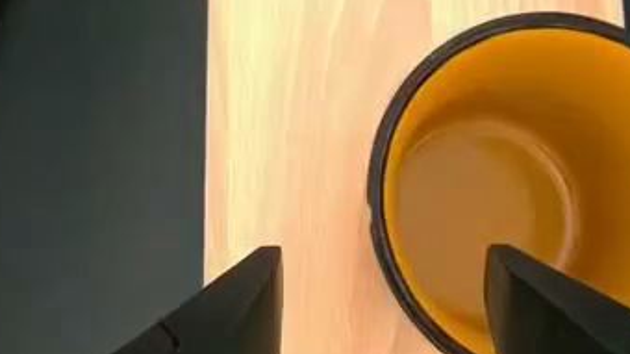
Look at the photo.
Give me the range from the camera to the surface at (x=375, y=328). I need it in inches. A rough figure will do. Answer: Roughly 10 inches
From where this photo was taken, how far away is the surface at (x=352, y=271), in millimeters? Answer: Roughly 258 millimeters
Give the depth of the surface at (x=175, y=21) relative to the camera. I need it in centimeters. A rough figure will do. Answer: Roughly 31 centimeters
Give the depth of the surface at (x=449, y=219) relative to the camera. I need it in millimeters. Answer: Roughly 243 millimeters
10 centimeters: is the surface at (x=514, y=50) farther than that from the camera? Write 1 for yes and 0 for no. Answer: 1
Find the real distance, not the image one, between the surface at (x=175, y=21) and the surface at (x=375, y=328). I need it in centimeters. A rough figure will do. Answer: Roughly 18 centimeters
